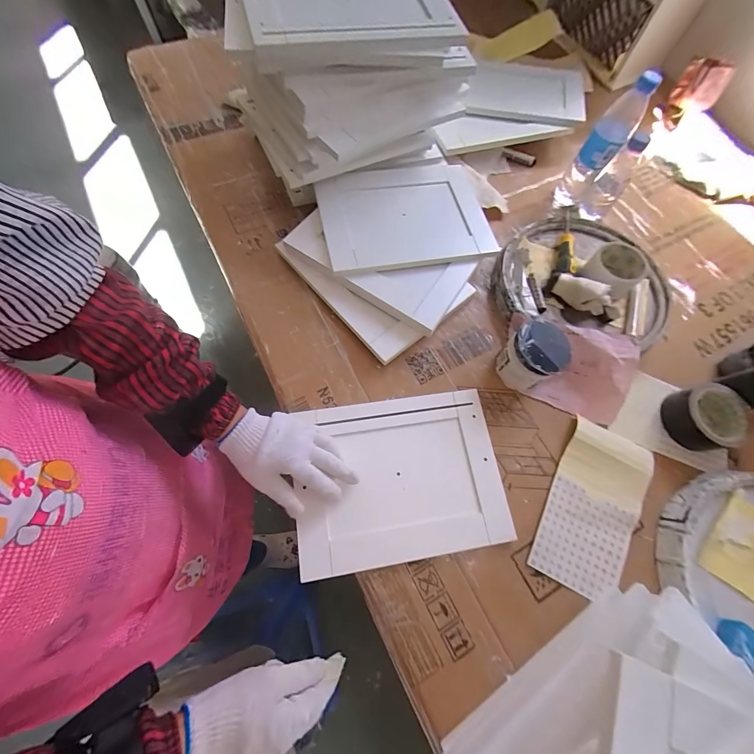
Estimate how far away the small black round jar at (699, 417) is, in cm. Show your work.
Edge pixels: (660, 417), (749, 417)
Actual span ≈ 13.6 cm
Span in the image = 749 − 660 = 89 px
Focal length ≈ 330 px
Distance = focal length × actual span / span in the image = 330 × 13.6 / 89 = 50.4 cm
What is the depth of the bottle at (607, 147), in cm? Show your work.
Edge pixels: (655, 70), (558, 208)
Actual span ≈ 29.6 cm
Span in the image = √((655 − 558)² + (208 − 70)²) = 169 px
Distance = focal length × actual span / span in the image = 330 × 29.6 / 169 = 57.8 cm
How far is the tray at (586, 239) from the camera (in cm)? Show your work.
Edge pixels: (497, 256), (671, 302)
Actual span ≈ 30.8 cm
Span in the image = √((671 − 497)² + (302 − 256)²) = 180 px
Distance = focal length × actual span / span in the image = 330 × 30.8 / 180 = 56.5 cm
